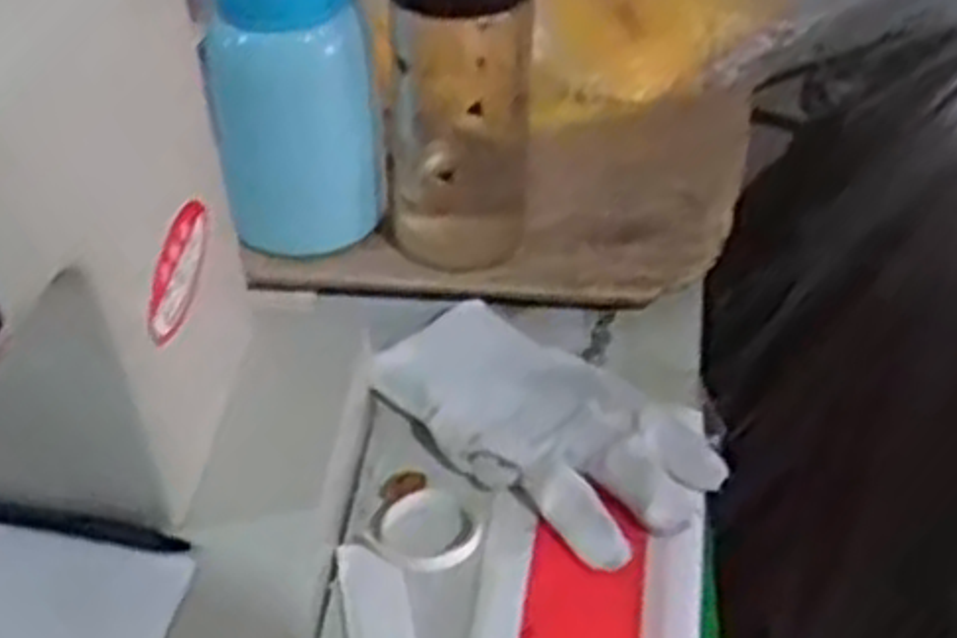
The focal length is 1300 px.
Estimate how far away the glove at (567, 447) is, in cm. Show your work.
Endpoints: (416, 331), (687, 526)
Real span ≈ 15.2 cm
Span in the image = √((687 - 416)² + (526 - 331)²) = 334 px
Depth = focal length × real span / span in the image = 1300 × 15.2 / 334 = 59.2 cm
